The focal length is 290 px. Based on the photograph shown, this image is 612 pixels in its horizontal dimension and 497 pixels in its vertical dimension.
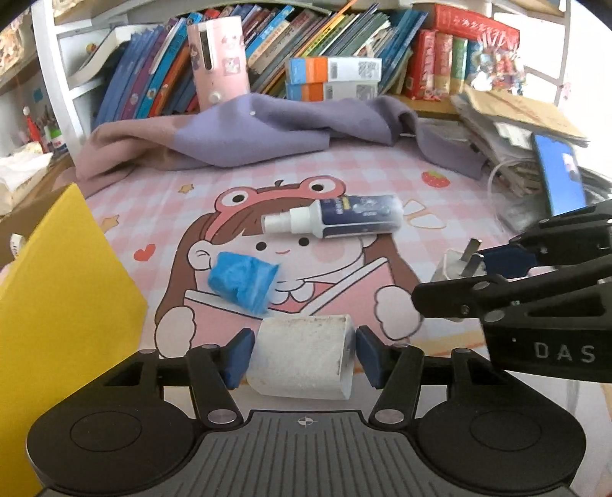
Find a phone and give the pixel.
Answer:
(558, 172)

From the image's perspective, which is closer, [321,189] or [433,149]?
[321,189]

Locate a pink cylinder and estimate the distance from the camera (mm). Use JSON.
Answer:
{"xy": [220, 61], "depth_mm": 313}

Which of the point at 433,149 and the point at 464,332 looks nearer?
the point at 464,332

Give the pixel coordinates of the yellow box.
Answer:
[57,286]

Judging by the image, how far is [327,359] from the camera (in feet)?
0.410

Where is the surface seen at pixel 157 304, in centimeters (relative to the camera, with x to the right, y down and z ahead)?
(-12.0, 3.2, 20.4)

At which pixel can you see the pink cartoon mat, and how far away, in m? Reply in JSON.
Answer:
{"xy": [440, 199], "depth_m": 0.282}

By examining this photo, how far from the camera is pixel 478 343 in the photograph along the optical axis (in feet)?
0.554

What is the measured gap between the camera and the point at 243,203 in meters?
0.286

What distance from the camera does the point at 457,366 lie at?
7.8cm

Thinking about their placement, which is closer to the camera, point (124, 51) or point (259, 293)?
point (259, 293)

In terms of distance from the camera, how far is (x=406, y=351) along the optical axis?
0.304ft

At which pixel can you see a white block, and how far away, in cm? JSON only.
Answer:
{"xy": [302, 356], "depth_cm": 12.9}

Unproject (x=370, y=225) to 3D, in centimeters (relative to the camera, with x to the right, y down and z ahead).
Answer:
(5.1, -3.1, 22.6)

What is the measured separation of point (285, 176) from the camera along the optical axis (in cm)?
32.0

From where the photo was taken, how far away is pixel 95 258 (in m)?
0.138

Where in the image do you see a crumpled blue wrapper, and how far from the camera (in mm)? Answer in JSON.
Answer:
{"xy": [243, 281], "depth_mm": 195}

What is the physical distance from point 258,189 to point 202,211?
66mm

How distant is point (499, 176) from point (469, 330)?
0.877 ft

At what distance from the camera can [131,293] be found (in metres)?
0.177

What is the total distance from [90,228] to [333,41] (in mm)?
446

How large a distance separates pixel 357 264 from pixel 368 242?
2.8 cm
